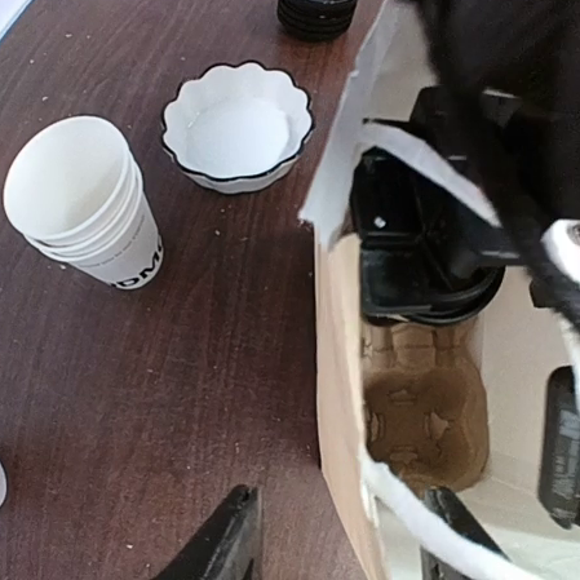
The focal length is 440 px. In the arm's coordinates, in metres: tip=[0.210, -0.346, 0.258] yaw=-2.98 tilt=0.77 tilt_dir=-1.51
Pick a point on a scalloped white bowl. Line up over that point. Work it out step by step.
Scalloped white bowl: at (237, 122)
Going straight down, the gripper lands at: (312, 454)
Error right in the image ≈ -0.082 m
Error up in the image ≈ 0.299 m
Image right, in the arm's axes = (cos(yaw), sin(yaw)) = (cos(-2.98), sin(-2.98)) = (-0.987, -0.161)
Image up, in the arm's axes = (-sin(yaw), cos(yaw)) = (0.161, -0.987)
Move = error right · image right + error up · image up = -0.082 · (-0.987, -0.161) + 0.299 · (0.161, -0.987) = (0.129, -0.282) m
Goal = tip + move = (0.210, -0.346) + (0.129, -0.282) = (0.339, -0.628) m
Length of the move = √(0.129² + (-0.282)²) = 0.310 m
Lined up before the move (within 0.02 m)? 0.310 ≥ 0.02, so no
